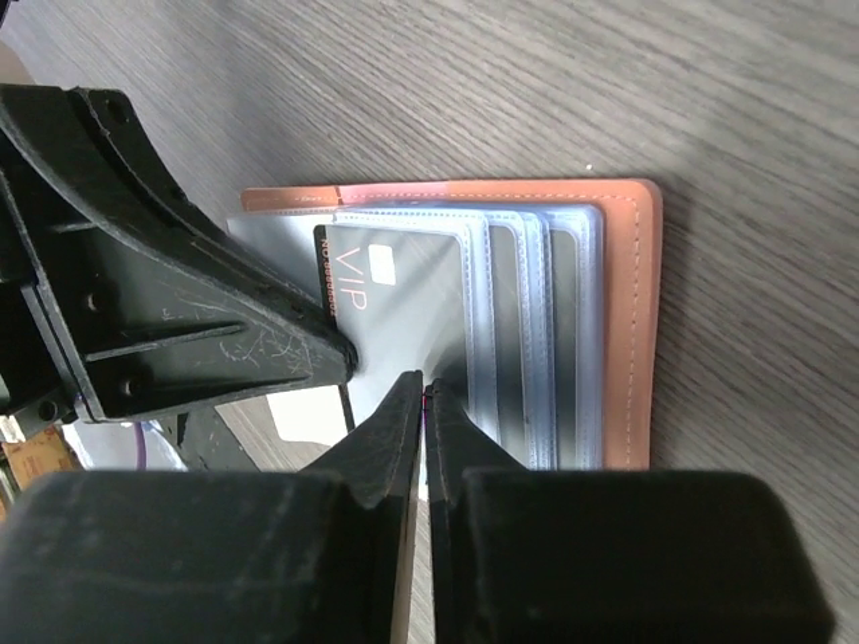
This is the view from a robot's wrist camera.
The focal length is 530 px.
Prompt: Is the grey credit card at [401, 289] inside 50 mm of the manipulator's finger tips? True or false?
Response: True

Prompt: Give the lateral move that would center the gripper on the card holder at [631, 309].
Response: Right 0.046 m

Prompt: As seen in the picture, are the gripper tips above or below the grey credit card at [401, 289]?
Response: Below

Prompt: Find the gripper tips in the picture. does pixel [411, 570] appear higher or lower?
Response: Lower

